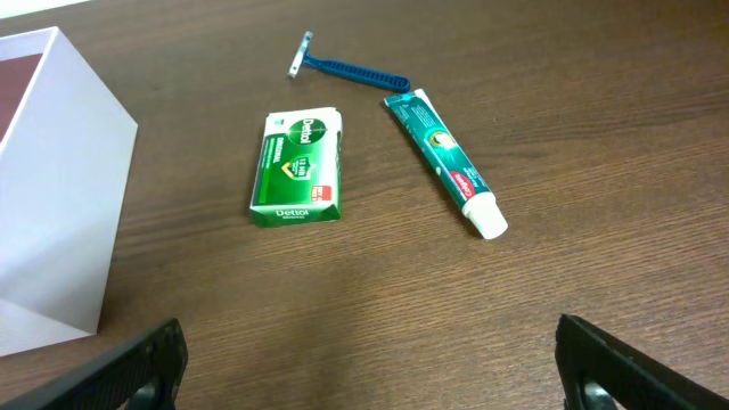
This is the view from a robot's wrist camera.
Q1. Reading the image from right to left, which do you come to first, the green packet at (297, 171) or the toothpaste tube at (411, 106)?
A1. The toothpaste tube

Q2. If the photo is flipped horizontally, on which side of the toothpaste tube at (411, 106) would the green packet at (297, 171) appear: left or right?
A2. Right

